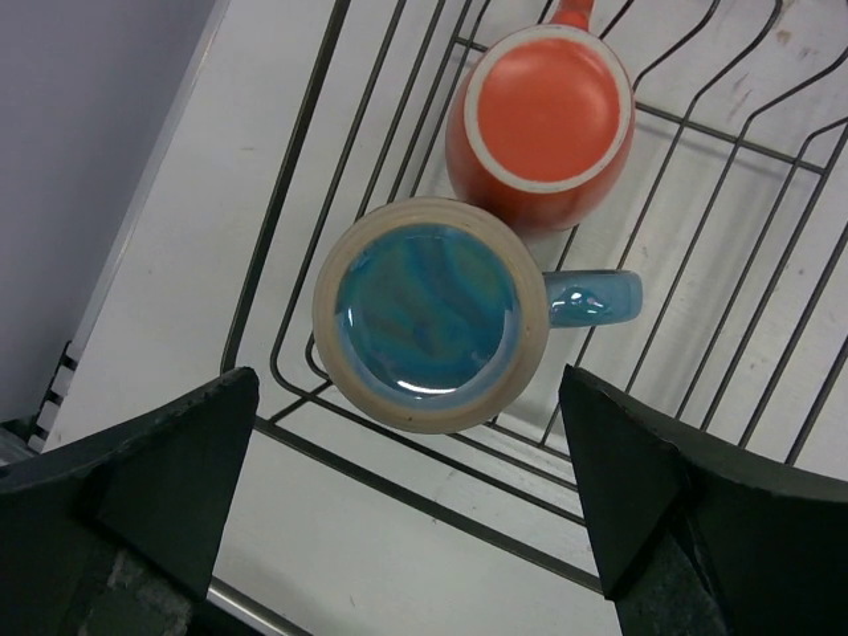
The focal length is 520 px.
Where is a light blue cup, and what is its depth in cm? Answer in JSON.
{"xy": [437, 308], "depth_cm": 17.6}
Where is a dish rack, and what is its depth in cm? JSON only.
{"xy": [717, 211], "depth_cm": 28.9}
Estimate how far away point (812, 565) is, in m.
0.054
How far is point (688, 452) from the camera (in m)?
0.086
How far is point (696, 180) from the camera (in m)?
0.290
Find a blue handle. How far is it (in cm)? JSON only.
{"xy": [602, 297], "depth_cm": 19.0}
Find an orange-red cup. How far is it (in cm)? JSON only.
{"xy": [539, 125], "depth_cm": 17.8}
